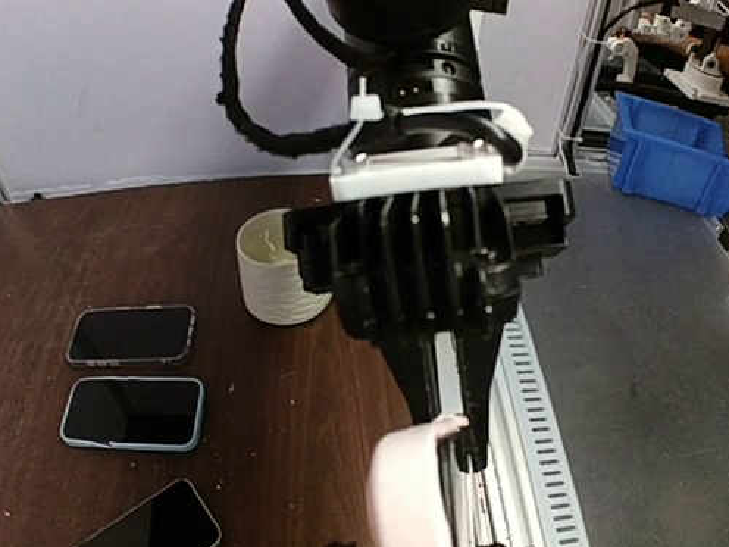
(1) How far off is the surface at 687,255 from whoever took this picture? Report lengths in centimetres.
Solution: The depth is 60.4 centimetres.
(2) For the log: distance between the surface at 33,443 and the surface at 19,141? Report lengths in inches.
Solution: About 22.1 inches apart.
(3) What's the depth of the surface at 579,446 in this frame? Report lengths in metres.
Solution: About 0.412 metres from the camera.
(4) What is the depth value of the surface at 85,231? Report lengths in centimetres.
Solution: 65.0 centimetres, roughly.
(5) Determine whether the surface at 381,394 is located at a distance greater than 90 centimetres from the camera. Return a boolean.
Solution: false
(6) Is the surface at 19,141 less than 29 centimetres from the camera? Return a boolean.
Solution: false
